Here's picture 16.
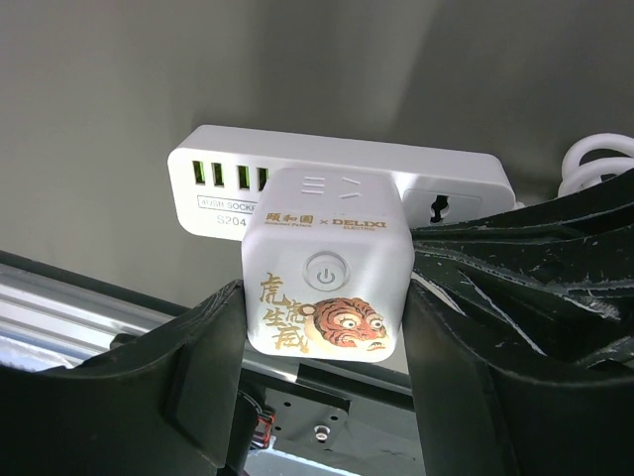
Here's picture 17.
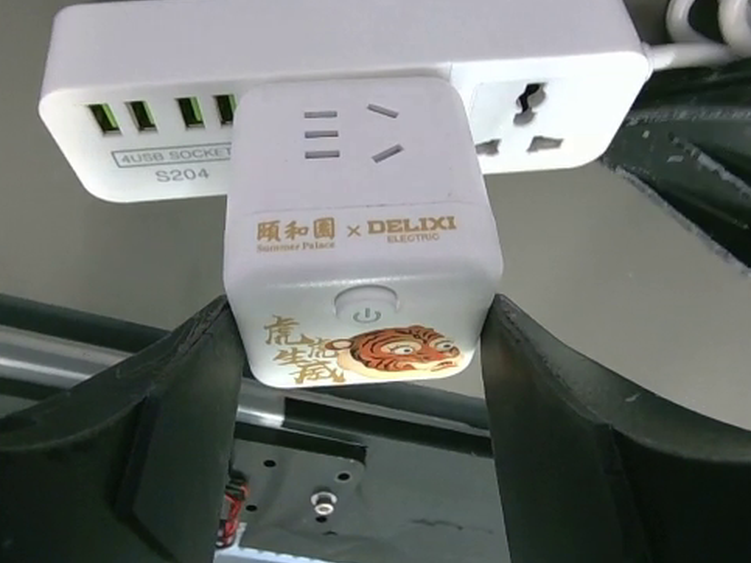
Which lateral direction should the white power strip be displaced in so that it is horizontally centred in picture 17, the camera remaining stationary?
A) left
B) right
A

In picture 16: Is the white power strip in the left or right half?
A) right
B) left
B

